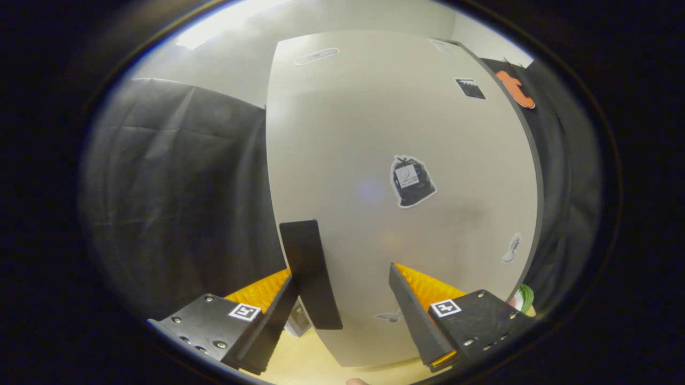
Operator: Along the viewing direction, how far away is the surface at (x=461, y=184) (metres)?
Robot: About 0.152 metres.
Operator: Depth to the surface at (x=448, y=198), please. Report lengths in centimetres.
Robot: 15.3 centimetres or so.
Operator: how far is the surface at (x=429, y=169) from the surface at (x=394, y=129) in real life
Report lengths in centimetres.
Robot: I get 5.8 centimetres.
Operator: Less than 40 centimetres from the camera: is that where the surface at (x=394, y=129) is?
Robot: yes
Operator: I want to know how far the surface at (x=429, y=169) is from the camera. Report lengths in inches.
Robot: That's 6.1 inches.
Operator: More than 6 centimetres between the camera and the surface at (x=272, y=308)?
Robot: yes
